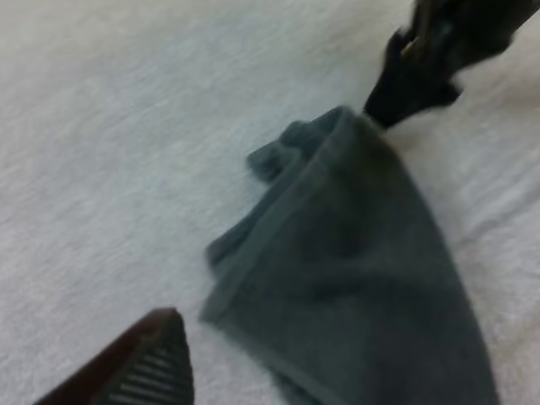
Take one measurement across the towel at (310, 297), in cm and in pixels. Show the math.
True span ≈ 15.0 cm
Opposite edges: (224, 333), (445, 243)
Apparent span = √((445 - 224)² + (333 - 243)²) = 239 px
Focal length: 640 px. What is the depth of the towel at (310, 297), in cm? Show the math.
Distance from the camera = focal length × true span / apparent span = 640 × 15.0 / 239 = 40.2 cm
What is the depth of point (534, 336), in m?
0.401
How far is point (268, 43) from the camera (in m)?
0.524
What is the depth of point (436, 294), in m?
0.393
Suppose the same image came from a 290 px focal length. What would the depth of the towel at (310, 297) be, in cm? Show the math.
Distance from the camera = focal length × true span / apparent span = 290 × 15.0 / 239 = 18.2 cm
